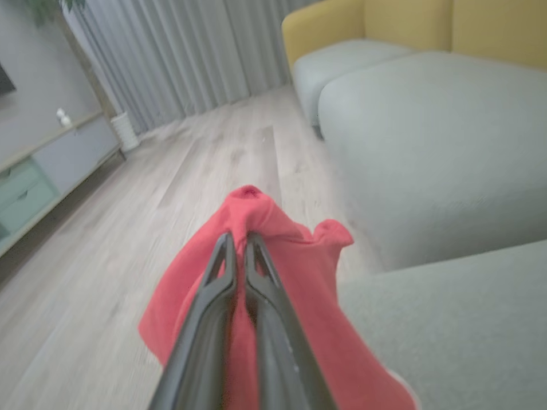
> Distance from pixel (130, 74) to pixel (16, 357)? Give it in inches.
131.3
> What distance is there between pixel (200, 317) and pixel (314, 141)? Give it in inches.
69.0
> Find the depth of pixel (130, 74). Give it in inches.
128.8
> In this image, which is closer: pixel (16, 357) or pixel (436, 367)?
pixel (436, 367)
